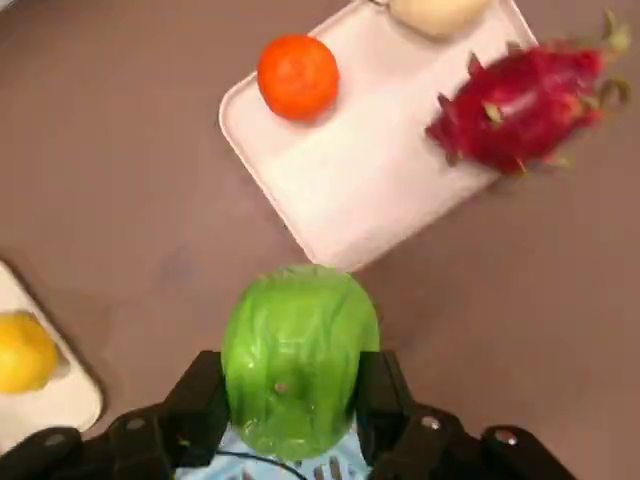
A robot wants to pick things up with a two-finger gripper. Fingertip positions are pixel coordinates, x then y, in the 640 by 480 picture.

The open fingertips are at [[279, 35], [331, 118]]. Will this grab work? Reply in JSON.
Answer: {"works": true}

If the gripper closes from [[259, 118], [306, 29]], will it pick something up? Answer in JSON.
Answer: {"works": true}

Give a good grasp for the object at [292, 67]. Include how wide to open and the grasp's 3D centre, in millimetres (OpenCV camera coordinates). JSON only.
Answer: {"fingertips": [[250, 92], [348, 72]], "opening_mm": 90, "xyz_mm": [-22, -146, 349]}

